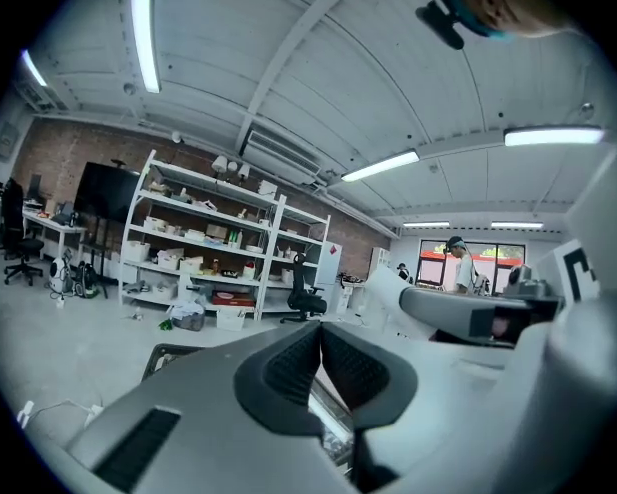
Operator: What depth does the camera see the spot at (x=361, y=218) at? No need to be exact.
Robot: roughly 4.0 meters
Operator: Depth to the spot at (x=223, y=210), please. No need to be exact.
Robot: roughly 2.4 meters
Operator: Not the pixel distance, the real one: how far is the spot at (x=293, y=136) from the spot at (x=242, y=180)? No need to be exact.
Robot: roughly 1.0 meters
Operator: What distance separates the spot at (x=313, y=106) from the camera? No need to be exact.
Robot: roughly 1.4 meters
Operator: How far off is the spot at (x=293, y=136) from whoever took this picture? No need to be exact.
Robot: roughly 1.9 meters
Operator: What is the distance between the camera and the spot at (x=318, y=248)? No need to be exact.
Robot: roughly 2.9 meters
